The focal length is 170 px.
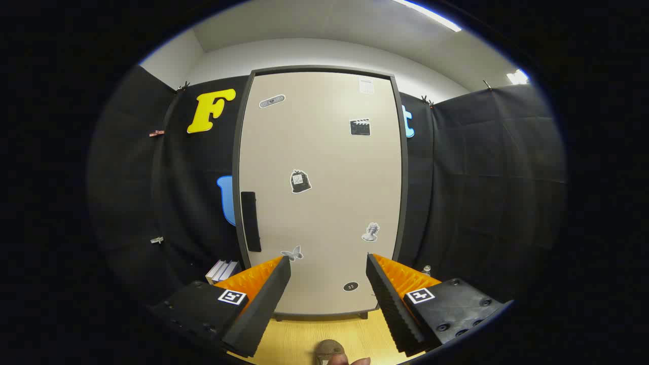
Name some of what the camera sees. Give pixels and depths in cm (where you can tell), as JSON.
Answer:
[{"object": "shoe cabinet door", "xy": [319, 192], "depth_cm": 37.1}, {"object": "bust sticker", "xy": [371, 232], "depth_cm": 39.4}, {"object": "butterfly sticker", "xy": [293, 253], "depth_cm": 37.6}, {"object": "pale wooden floor", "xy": [299, 339]}, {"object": "clapperboard sticker", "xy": [360, 126], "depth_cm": 36.9}]

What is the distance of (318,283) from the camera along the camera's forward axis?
39.1 centimetres

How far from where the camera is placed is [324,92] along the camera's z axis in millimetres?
352

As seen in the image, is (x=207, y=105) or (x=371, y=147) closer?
(x=371, y=147)

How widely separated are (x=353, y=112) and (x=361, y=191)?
0.736 feet

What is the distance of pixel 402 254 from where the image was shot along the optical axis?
0.987 metres

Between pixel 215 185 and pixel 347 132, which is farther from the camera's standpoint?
pixel 215 185

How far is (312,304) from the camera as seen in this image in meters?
0.397

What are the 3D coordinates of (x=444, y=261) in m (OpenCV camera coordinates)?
(0.731, 0.523, 0.756)

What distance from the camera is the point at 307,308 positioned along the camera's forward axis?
1.302 feet

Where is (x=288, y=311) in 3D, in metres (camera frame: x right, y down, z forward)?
(-0.132, 0.458, 0.390)

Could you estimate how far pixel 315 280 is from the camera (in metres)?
0.390

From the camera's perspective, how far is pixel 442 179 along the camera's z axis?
0.873 metres

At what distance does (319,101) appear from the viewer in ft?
1.158

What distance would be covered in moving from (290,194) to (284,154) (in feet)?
0.341

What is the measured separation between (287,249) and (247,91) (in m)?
0.481

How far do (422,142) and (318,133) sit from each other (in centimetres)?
88.2
